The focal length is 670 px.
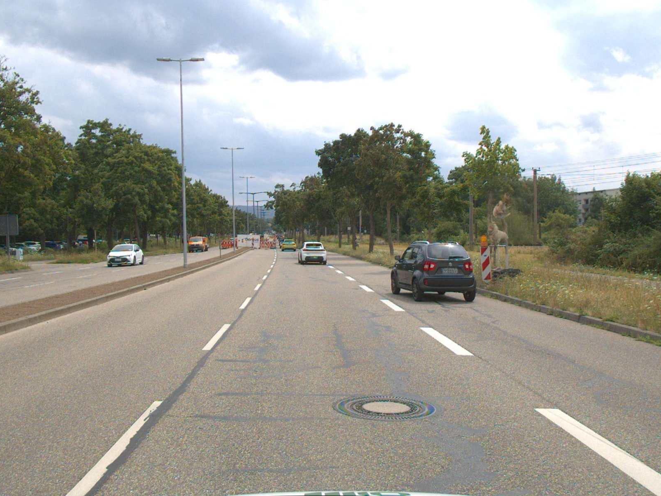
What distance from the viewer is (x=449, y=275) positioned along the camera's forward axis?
17354 mm

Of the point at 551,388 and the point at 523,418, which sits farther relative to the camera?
the point at 551,388

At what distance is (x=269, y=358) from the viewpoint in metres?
9.01

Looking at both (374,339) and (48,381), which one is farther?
(374,339)

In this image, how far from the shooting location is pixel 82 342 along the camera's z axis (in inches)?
404

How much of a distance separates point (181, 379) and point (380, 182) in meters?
42.4

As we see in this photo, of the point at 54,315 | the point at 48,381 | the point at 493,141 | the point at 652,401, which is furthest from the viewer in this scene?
the point at 493,141

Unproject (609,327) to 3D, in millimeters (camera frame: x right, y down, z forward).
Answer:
(5275, 1420, 12674)

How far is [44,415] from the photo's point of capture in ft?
19.8

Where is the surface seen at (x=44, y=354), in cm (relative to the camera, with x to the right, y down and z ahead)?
(-400, 142, 928)

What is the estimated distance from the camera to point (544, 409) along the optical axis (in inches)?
257

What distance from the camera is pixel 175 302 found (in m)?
17.0

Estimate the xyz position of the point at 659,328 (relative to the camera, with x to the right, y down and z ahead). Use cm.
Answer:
(558, 131, 1140)

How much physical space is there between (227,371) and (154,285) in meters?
14.8

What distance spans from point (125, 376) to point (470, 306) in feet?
35.0

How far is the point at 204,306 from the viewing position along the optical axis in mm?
16192

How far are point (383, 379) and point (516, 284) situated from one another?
12.4 meters

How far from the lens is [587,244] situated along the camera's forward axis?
145ft

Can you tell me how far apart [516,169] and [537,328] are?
13399 millimetres

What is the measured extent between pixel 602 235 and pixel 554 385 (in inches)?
1555

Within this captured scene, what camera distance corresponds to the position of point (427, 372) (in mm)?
8354

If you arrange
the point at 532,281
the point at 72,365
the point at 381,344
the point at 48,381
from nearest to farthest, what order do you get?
the point at 48,381
the point at 72,365
the point at 381,344
the point at 532,281

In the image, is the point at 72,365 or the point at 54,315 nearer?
the point at 72,365
